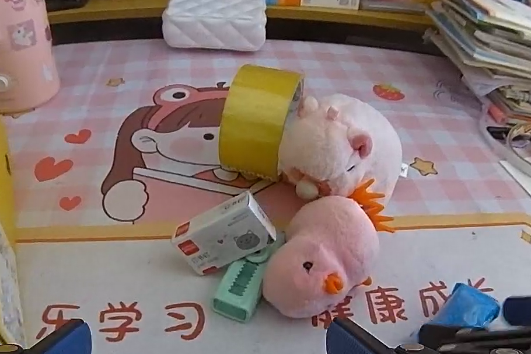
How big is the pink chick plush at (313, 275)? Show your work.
Real size: about 7.2 cm
Opposite edges: (289, 317), (356, 204)
Size in pixels = sqrt((356 - 289)^2 + (317 - 204)^2) = 131 px
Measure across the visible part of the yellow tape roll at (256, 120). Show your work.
Real size: about 7.9 cm
Opposite edges: (242, 175), (273, 68)
Size in pixels = sqrt((273 - 242)^2 + (175 - 68)^2) = 111 px
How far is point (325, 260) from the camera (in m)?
0.220
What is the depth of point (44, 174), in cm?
33.9
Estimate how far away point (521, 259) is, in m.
0.271
